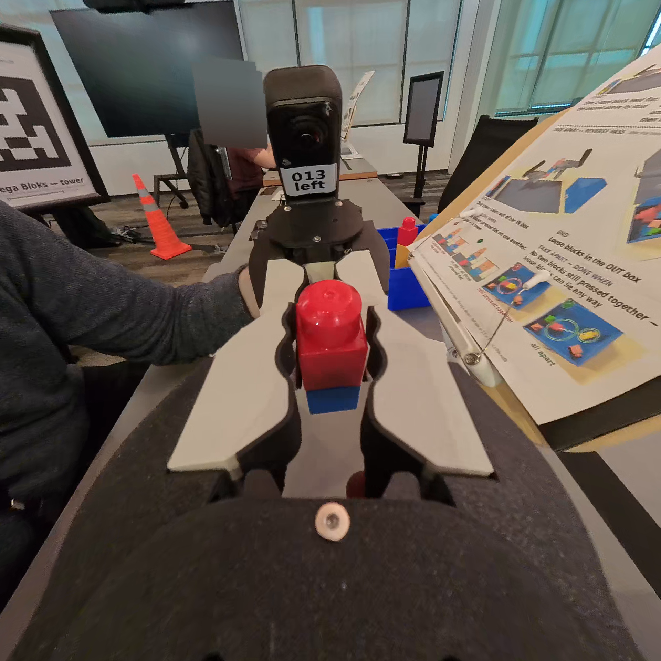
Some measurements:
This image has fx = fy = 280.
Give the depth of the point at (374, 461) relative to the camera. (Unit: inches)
3.0 inches
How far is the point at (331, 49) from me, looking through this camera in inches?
154.6 inches
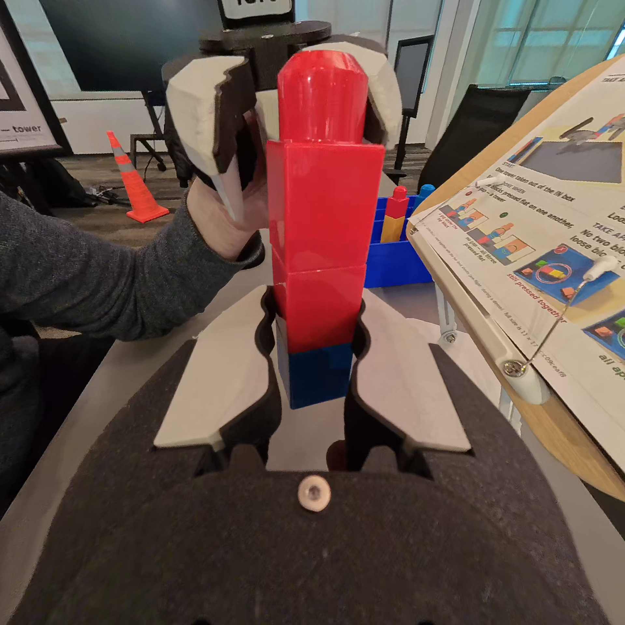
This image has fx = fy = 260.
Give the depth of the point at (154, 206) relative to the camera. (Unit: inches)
101.6 inches
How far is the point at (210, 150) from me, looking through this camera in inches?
3.0 inches
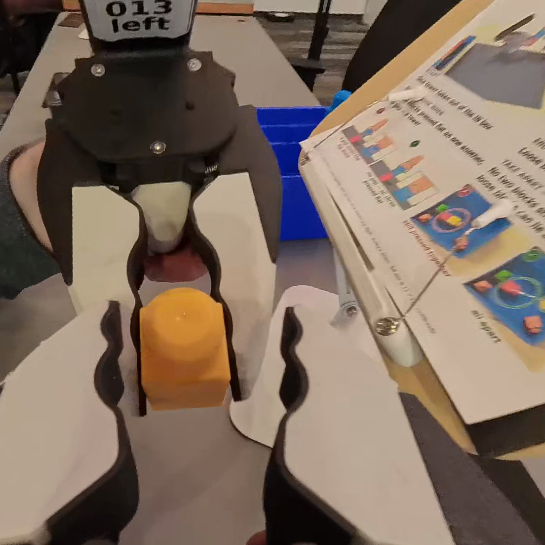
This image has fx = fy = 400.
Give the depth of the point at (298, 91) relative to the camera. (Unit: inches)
47.3 inches
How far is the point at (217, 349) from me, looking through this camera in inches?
5.3 inches
